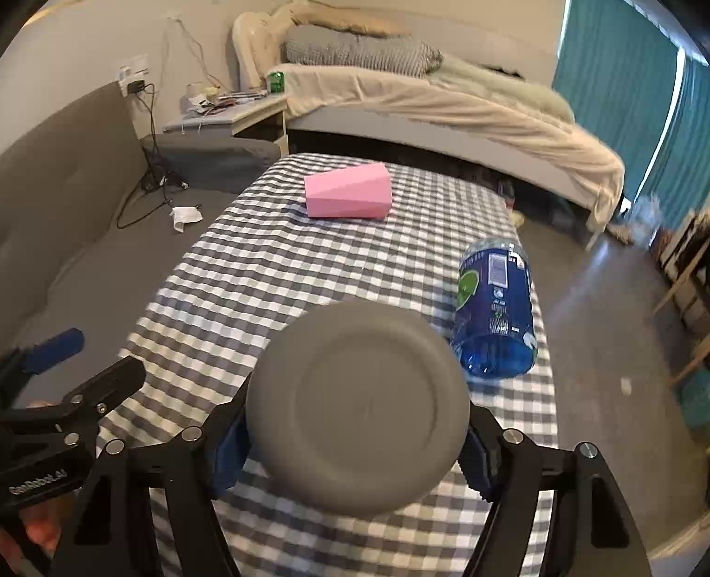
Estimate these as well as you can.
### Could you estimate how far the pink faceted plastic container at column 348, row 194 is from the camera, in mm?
around 306 mm

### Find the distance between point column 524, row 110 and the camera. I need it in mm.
around 1060 mm

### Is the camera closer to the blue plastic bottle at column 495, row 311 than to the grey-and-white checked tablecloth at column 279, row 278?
yes

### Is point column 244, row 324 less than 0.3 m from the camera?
yes

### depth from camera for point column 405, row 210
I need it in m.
around 0.366 m

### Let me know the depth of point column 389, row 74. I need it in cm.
around 109.7 cm

